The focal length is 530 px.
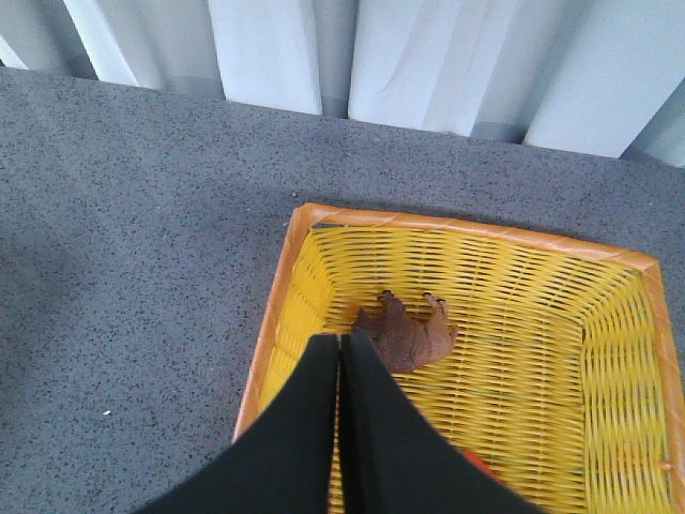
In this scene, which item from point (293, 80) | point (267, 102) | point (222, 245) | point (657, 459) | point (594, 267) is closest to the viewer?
point (657, 459)

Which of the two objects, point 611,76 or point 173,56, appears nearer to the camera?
point 611,76

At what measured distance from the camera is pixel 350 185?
1.652 feet

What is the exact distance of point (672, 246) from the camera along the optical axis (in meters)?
0.489

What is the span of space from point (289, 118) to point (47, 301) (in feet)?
0.908

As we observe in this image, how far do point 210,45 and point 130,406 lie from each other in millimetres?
334

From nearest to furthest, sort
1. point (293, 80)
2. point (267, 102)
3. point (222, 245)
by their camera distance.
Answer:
point (222, 245), point (293, 80), point (267, 102)

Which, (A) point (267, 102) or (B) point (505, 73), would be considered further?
(A) point (267, 102)

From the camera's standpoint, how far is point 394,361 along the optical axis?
1.300 feet

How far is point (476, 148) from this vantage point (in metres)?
0.531

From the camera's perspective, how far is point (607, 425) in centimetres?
38.5

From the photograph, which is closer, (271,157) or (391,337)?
(391,337)

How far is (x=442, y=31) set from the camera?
42.0 cm

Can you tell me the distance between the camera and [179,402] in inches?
15.96

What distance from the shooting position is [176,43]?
0.521 metres

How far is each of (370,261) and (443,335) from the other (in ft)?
0.266

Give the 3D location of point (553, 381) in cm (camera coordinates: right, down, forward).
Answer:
(16.7, 10.7, 41.4)

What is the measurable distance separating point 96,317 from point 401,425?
0.413 m

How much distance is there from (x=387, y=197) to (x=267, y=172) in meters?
0.118

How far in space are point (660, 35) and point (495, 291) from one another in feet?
0.740

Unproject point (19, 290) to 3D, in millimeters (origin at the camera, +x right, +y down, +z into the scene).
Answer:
(-264, 38, 440)

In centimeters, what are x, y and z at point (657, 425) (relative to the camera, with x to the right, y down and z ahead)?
(21.4, 12.2, 35.8)

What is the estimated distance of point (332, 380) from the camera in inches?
3.54
